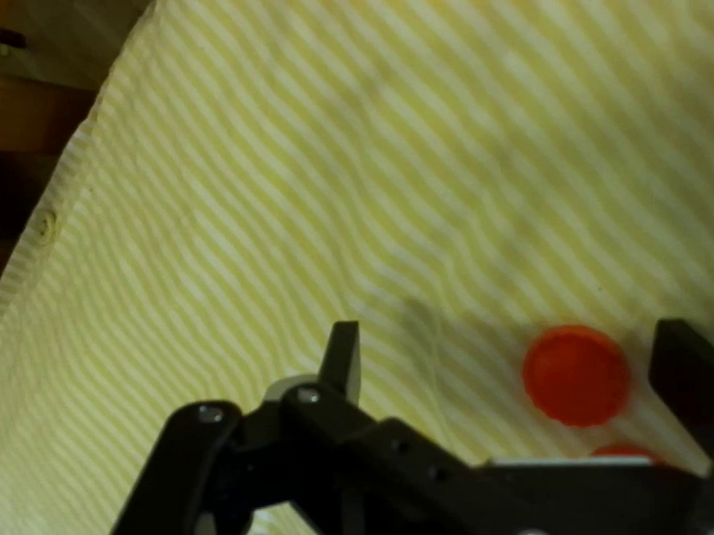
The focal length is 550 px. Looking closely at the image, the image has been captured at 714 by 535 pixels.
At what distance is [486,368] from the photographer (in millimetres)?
172

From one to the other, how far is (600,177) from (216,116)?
14.2cm

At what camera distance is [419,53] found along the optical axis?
6.59 inches

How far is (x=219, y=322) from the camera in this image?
0.736ft

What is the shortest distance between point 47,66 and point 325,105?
1.599m

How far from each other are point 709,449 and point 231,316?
16.7cm

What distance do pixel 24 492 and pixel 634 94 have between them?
335 millimetres

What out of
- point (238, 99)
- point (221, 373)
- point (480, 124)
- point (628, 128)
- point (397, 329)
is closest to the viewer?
point (628, 128)

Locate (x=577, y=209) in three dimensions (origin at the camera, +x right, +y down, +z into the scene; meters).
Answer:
(0.063, -0.016, 0.150)

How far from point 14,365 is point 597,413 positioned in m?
0.285

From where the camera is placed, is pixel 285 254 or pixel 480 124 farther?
pixel 285 254

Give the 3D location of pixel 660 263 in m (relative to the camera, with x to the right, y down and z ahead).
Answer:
(0.082, -0.001, 0.141)

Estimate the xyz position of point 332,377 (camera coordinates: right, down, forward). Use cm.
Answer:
(-0.5, 2.5, 12.7)

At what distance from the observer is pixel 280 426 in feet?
0.374

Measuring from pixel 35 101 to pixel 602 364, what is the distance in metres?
0.263

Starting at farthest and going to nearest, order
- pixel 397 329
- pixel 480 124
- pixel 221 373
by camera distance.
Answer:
pixel 221 373
pixel 397 329
pixel 480 124

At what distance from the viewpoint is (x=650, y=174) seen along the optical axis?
139 mm

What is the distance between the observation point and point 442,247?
17.2cm

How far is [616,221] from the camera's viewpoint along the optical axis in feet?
0.477

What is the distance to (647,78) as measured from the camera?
0.442 ft

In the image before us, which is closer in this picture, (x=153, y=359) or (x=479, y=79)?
(x=479, y=79)

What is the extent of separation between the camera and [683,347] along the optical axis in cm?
13.5

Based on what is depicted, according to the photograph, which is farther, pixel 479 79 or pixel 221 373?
pixel 221 373
